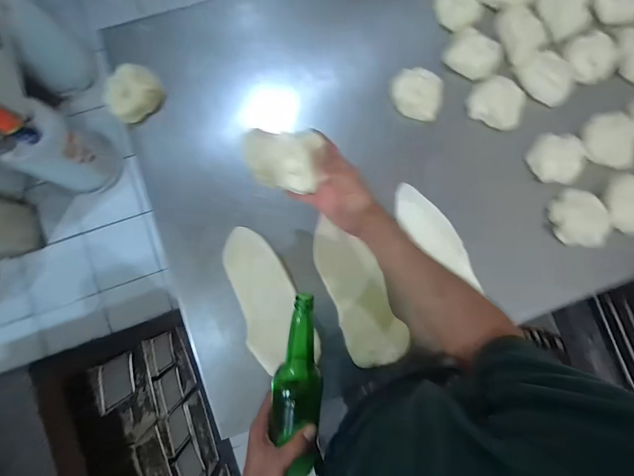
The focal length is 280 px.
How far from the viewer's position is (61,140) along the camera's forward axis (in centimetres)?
108.5

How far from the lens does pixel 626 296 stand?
73.3cm

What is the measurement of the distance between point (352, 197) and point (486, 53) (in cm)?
48.3

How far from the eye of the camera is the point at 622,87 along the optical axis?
0.620 m

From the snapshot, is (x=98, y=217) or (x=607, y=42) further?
(x=98, y=217)

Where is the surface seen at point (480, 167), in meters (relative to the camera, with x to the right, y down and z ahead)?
(0.375, -0.161, 0.645)

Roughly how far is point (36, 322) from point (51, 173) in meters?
0.611

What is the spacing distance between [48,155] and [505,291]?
5.194 feet

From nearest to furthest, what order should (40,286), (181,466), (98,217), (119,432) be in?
(119,432)
(181,466)
(40,286)
(98,217)

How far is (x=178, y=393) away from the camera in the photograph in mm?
1056

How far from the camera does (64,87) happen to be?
121.4 cm

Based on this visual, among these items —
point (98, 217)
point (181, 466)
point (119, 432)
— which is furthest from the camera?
point (98, 217)

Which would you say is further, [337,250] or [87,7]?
[87,7]

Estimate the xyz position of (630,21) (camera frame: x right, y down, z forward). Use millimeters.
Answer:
(707, -487, 630)

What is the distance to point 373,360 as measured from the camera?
1.808ft

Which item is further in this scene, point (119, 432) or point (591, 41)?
point (119, 432)

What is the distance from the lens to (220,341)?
1.961 ft

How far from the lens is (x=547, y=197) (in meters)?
0.591

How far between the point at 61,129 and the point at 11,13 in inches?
15.46

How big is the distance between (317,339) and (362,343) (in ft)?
0.304

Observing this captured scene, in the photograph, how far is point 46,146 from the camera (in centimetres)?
106.0

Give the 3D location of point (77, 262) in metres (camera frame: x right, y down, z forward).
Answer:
(-1.074, 0.110, 1.278)

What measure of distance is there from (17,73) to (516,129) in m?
1.528
